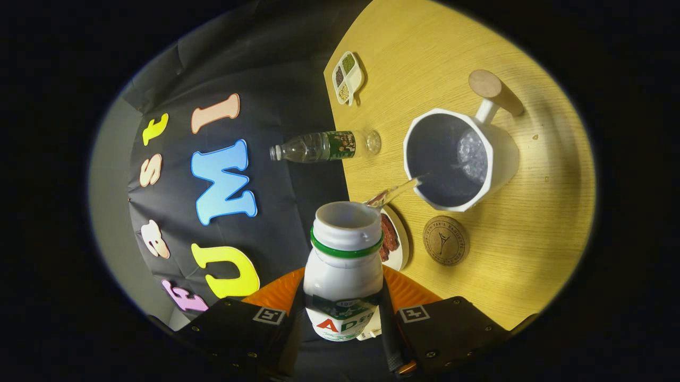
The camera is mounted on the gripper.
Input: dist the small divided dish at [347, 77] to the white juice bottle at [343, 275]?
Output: 57.2cm
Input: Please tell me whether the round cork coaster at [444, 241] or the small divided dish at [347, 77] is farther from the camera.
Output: the small divided dish
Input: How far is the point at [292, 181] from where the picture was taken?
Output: 67.0cm
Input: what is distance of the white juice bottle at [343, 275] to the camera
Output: 9.2cm
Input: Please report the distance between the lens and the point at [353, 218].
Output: 10.5cm
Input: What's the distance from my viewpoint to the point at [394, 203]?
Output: 39.4cm
